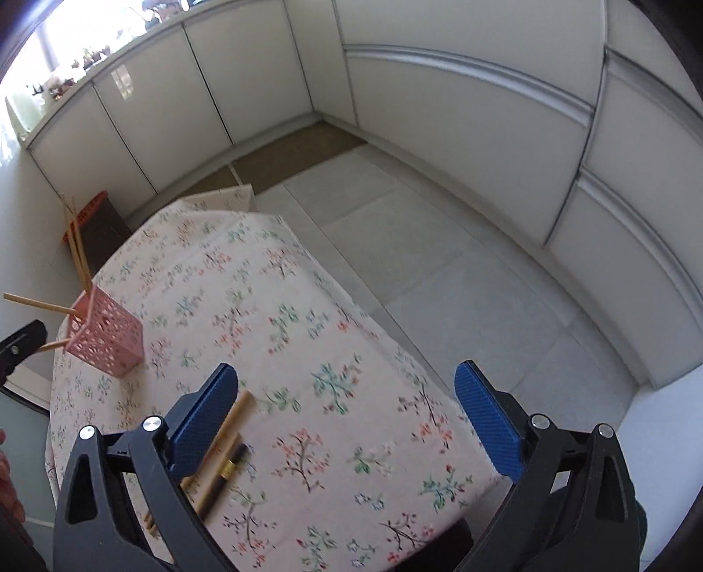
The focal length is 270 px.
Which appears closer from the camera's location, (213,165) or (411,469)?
(411,469)

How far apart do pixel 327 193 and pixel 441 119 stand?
0.413 metres

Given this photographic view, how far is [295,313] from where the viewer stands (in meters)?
0.271

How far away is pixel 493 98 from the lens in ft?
1.150

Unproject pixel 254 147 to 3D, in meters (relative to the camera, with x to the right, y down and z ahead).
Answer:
(-0.426, -0.660, 1.071)

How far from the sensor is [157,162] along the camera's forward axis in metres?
0.837

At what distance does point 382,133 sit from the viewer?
765mm

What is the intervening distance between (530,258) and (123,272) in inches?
34.64

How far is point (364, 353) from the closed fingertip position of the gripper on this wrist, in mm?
109

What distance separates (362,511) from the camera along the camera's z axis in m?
0.161

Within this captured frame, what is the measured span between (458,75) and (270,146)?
916mm

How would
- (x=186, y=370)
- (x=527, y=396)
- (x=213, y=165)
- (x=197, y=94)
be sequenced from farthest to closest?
(x=213, y=165), (x=197, y=94), (x=527, y=396), (x=186, y=370)

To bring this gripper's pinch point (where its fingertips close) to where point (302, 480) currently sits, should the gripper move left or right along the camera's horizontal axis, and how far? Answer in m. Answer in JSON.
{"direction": "left", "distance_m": 0.038}

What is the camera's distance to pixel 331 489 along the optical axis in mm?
175

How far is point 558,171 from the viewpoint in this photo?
0.326 metres

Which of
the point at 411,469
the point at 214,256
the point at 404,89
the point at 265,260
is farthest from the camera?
the point at 404,89

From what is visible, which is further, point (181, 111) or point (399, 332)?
point (181, 111)

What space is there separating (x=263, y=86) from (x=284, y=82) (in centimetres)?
9.3

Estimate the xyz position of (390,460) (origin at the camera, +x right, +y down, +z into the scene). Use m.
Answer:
(0.034, 0.134, 0.182)

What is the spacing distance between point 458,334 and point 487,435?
45.3 centimetres

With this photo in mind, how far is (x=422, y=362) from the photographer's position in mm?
481

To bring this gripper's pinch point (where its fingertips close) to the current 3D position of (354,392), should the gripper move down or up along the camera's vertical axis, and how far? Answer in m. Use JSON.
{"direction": "down", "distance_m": 0.049}

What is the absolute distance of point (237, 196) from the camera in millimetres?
523

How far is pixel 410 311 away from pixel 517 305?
9.51 inches

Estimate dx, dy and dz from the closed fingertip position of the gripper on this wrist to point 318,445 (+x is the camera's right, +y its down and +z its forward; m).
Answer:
(-0.025, 0.092, 0.069)

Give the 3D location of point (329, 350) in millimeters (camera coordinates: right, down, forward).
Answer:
(-15, 55, 243)
